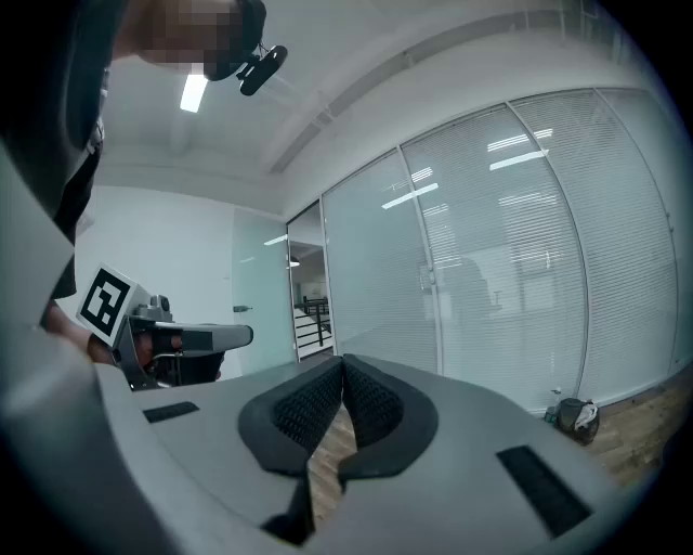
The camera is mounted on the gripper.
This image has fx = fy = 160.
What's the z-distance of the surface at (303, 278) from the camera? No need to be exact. About 2.83 m from the camera.
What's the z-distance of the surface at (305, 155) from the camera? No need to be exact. About 2.36 m from the camera.
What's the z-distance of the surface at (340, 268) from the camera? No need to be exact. About 1.82 m from the camera.
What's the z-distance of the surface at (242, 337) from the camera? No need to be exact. About 0.17 m from the camera.
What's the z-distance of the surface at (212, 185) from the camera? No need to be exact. About 1.95 m from the camera.
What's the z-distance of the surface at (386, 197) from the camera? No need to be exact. About 1.44 m from the camera.
